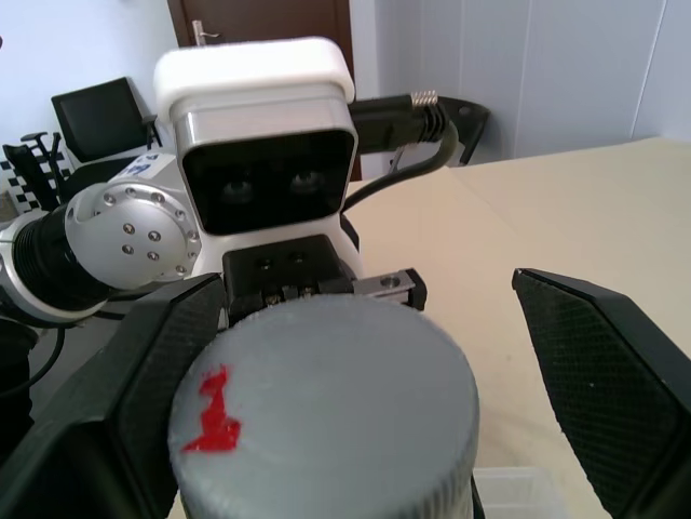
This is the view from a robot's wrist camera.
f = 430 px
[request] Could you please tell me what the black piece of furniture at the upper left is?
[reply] An office chair.
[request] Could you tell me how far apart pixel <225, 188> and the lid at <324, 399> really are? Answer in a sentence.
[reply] They're about 6.2 cm apart.
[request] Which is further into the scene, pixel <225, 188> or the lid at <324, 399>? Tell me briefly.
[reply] Farther: pixel <225, 188>
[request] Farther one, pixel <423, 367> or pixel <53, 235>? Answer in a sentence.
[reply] I think pixel <53, 235>.
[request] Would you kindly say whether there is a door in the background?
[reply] Yes, there is a brown door in the background.
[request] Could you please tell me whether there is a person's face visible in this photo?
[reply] No, there isn't.
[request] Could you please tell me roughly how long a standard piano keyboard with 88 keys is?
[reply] A standard 88-key piano keyboard is roughly 1.2 metres long.
